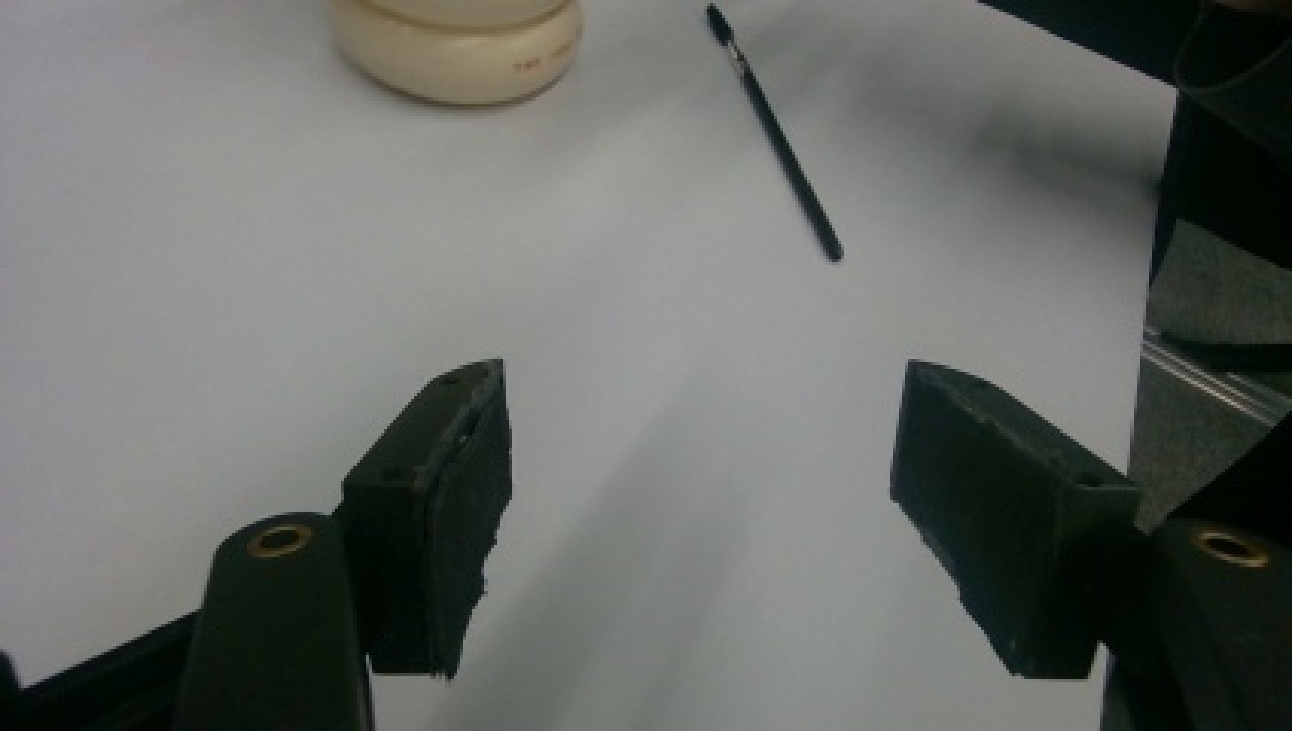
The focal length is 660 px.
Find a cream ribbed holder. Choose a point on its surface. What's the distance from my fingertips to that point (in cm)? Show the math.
Where the fingertips would meet: at (702, 409), depth ~ 11.4 cm
Cream ribbed holder: at (458, 53), depth ~ 24.5 cm
Ahead = object depth - fingertip depth = 24.5 - 11.4 = 13.1 cm
Right of the fingertips ~ -8.0 cm
Down from the fingertips ~ -12.4 cm
Straight-line distance = sqrt(ahead**2 + right**2 + down**2) = sqrt(13.1**2 + (-8.0)**2 + (-12.4)**2) = 19.7 cm
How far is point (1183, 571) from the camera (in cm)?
6.0
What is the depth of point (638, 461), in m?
0.198
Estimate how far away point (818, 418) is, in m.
0.218
